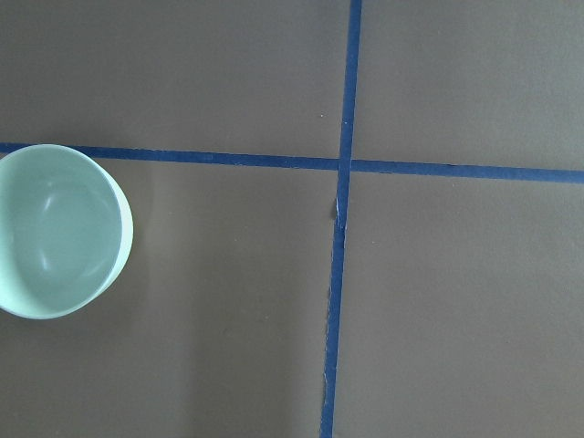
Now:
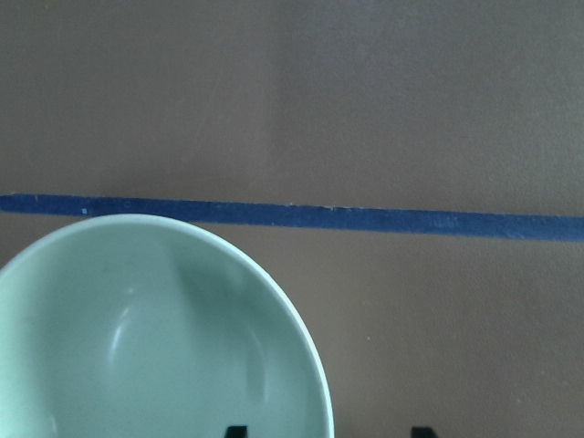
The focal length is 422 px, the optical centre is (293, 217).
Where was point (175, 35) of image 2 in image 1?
[80, 60]
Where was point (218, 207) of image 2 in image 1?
[100, 149]
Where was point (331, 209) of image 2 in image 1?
[154, 151]
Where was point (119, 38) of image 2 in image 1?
[51, 61]
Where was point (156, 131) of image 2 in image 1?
[69, 110]
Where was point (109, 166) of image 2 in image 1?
[45, 128]
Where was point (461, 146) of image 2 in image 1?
[215, 121]
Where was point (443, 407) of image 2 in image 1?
[202, 244]
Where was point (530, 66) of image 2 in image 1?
[248, 83]
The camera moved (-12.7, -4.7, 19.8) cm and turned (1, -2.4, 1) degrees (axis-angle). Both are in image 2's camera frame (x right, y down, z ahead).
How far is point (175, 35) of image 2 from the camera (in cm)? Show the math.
In image 1: (80, 60)
Lens distortion: small
With the camera's turn undone = (80, 60) rotated by (-1, 2.4, -1) degrees = (100, 75)
Shift in x = 100 - 175 = -75 px
Pixels from centre = 100 - 293 = -193 px
Depth = (focal length * move right - pixels from centre * move ahead) / shift = (422 * (-12.7) - (-193) * 19.8) / (-75) = (-5359.4 - (-3821.4)) / (-75) = -1538 / (-75) = 20.5 cm
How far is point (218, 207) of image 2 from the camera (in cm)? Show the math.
In image 1: (100, 149)
Lens distortion: small
With the camera's turn undone = (100, 149) rotated by (-1, 2.4, -1) degrees = (120, 161)
Shift in x = 120 - 218 = -98 px
Pixels from centre = 120 - 293 = -173 px
Depth = (focal length * move right - pixels from centre * move ahead) / shift = (422 * (-12.7) - (-173) * 19.8) / (-98) = (-5359.4 - (-3425.4)) / (-98) = -1934 / (-98) = 19.7 cm
